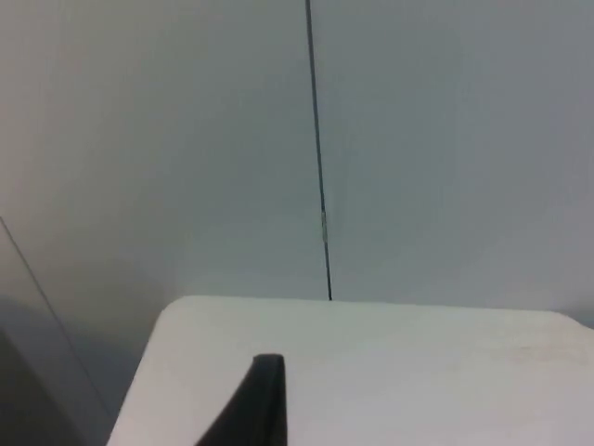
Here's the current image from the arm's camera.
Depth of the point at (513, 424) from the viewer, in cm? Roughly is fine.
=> Approximately 59cm
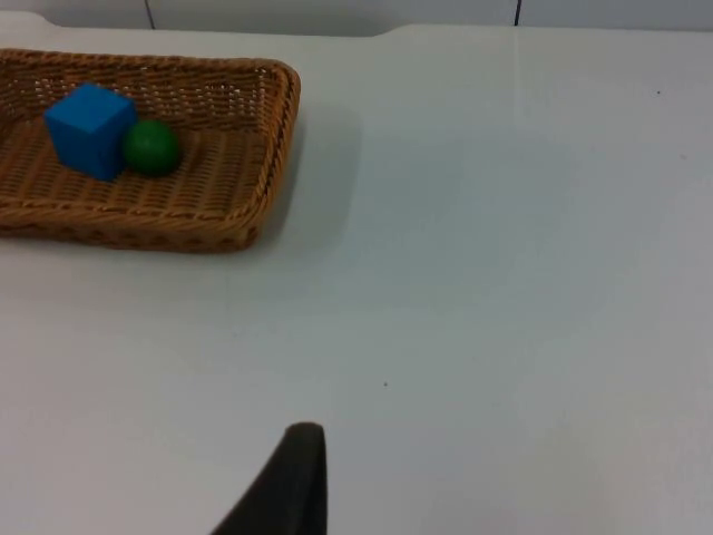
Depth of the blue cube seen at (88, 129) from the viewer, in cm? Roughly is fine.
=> Approximately 53cm
